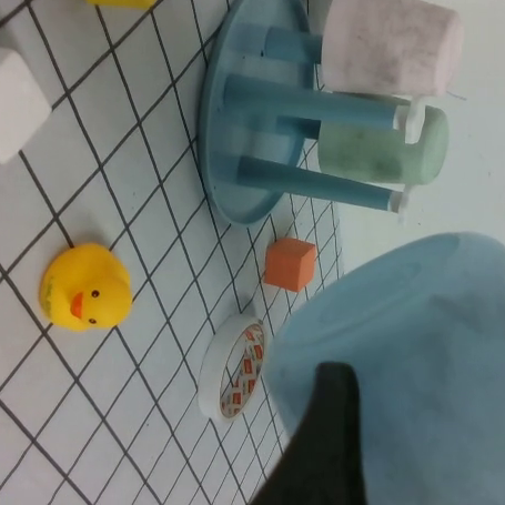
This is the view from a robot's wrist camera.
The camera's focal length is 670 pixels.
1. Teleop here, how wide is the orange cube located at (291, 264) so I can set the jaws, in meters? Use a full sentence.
The width of the orange cube located at (291, 264) is 0.050 m.
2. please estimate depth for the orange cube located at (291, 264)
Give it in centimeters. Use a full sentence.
From the viewpoint of this photo, the orange cube located at (291, 264) is 62.1 cm away.
